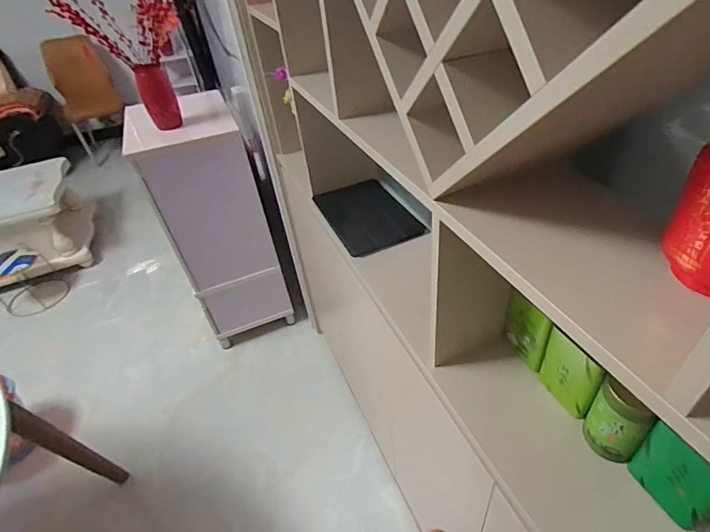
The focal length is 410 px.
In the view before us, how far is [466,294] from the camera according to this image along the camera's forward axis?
0.691 m

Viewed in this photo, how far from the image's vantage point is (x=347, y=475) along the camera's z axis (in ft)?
4.787

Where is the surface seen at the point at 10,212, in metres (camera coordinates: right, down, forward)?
(-1.713, -0.266, 2.222)

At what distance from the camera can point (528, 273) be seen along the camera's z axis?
561 millimetres

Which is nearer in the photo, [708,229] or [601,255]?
[708,229]

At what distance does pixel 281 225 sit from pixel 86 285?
1.462 m

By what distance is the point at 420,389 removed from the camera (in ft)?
3.738

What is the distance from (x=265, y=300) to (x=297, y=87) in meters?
1.116

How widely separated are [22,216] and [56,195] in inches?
8.73

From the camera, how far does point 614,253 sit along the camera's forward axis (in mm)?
513

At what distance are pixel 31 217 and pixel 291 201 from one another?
1638 mm

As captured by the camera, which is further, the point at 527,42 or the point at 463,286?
the point at 463,286

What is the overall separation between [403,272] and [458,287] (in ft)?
0.817

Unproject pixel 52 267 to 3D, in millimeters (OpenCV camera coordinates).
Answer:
(-1626, 11, 2387)

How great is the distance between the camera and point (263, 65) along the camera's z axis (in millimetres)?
1214

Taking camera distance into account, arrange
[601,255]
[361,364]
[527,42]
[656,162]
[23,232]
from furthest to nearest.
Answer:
[23,232] > [361,364] > [601,255] > [656,162] > [527,42]

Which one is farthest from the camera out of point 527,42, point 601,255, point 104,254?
point 104,254

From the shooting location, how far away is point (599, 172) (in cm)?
50.3

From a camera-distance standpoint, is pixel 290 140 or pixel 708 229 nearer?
pixel 708 229

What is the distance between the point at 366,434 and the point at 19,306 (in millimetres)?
1953

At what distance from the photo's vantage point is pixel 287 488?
1.486m

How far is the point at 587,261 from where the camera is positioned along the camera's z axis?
1.731ft

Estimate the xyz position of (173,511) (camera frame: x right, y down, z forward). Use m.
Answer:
(-0.645, 0.881, 1.544)
